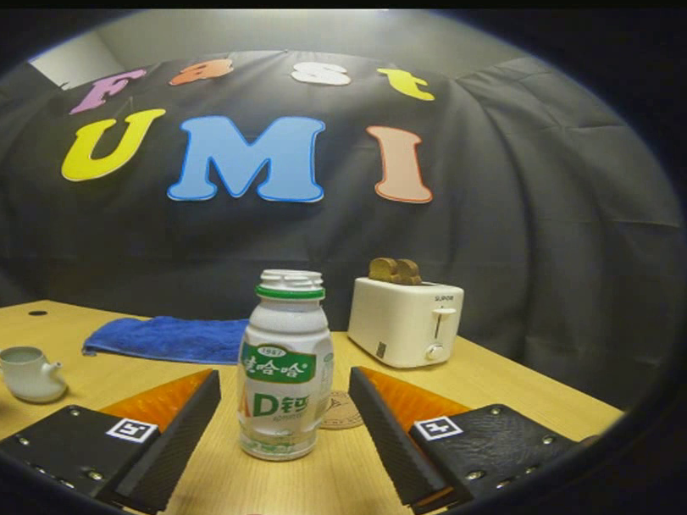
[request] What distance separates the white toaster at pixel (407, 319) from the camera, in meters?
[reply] 0.362 meters
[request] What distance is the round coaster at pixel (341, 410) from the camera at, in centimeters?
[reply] 22.8 centimeters
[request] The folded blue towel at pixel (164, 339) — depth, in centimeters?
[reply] 28.9 centimeters
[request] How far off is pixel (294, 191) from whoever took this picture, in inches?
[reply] 21.4 inches
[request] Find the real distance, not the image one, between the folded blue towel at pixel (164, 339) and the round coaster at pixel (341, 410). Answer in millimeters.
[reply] 277 millimeters
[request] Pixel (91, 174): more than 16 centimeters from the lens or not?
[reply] yes
